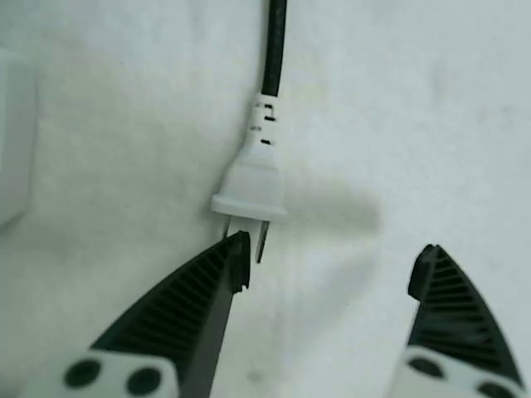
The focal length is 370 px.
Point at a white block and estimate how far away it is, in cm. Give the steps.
Pixel: (12, 141)
Edges: (18, 55), (18, 215)
Size in pixels = 215 - 55 = 160 px
Physical size: about 4.8 cm
Depth = focal length * physical size / size in pixels = 370 * 4.8 / 160 = 11.1 cm
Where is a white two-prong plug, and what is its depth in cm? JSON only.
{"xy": [249, 183], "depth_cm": 11.4}
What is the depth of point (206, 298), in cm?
9.7
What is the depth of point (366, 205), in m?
0.131
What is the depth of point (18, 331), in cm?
12.9
